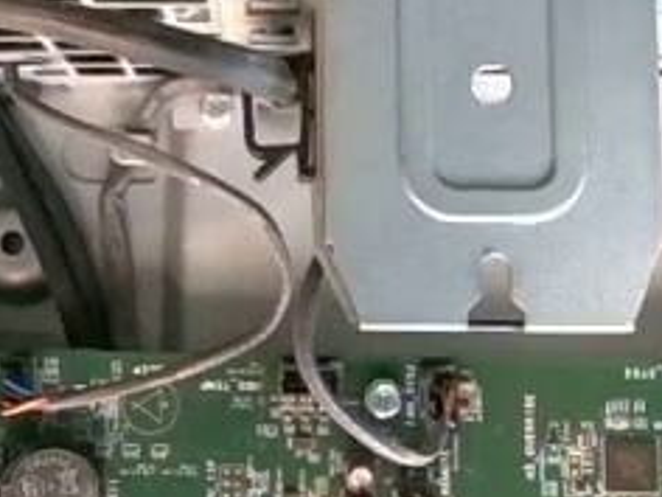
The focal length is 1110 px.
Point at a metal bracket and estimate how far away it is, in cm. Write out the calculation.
Pixel: (492, 94)
Endpoints: (321, 49), (654, 49)
Span in the image = 654 - 321 = 333 px
Actual span: about 4.8 cm
Depth = focal length * actual span / span in the image = 1110 * 4.8 / 333 = 16.0 cm
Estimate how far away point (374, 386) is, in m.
0.237
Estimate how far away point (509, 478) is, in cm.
23.5
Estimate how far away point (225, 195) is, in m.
0.259
